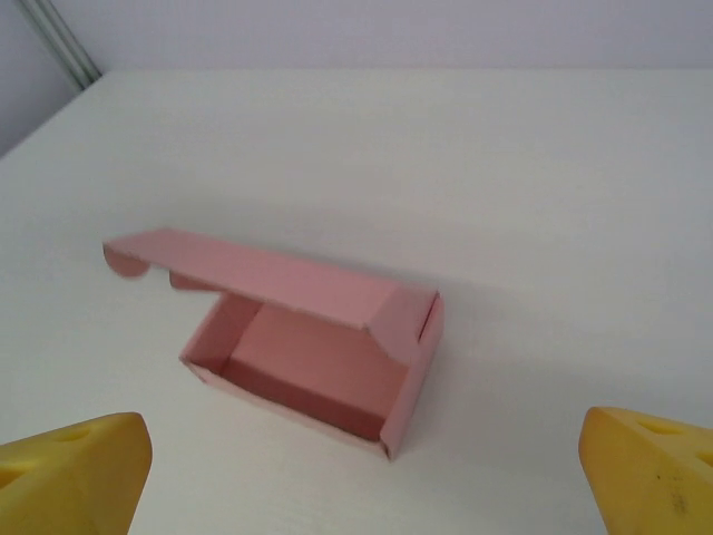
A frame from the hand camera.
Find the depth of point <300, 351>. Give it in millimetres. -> 327 mm
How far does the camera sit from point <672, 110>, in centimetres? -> 43.3 cm
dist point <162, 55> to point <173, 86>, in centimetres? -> 6.5 cm
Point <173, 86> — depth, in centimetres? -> 65.8 cm
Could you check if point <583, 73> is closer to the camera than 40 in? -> yes
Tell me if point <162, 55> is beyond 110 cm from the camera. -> no
